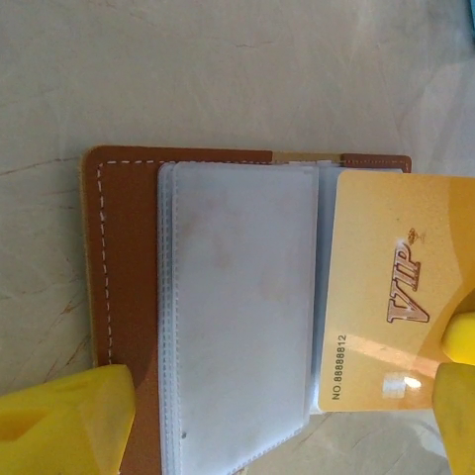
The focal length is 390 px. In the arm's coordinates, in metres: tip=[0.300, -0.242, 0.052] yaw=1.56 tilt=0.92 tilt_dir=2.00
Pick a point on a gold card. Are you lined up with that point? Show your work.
Gold card: pixel (404, 298)
Where the gripper would land if lowered vertically: (218, 360)
Offset right in the image ≈ 0.059 m
Offset up in the image ≈ 0.010 m
Image right, in the arm's axes = (cos(yaw), sin(yaw)) = (cos(1.56), sin(1.56)) = (0.011, 1.000)
Image up, in the arm's axes = (-sin(yaw), cos(yaw)) = (-1.000, 0.011)
Move = offset right * image right + offset up * image up = 0.059 * (0.011, 1.000) + 0.010 * (-1.000, 0.011) = (-0.009, 0.059) m
Goal = tip + move = (0.300, -0.242) + (-0.009, 0.059) = (0.291, -0.183) m
Length of the move = sqrt((-0.009)^2 + 0.059^2) = 0.060 m
Lined up (within 0.02 m)? 0.060 >= 0.02, so no
